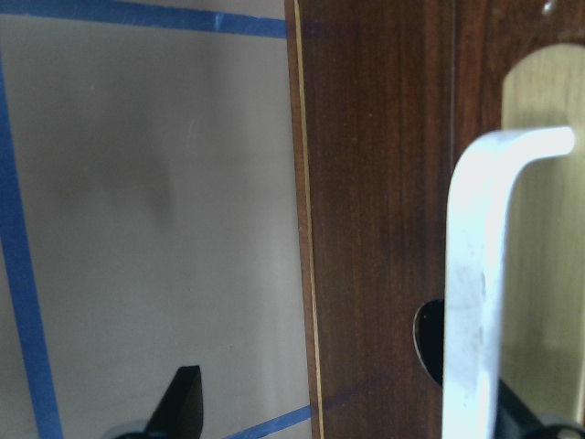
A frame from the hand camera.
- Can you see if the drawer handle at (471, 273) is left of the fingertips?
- no
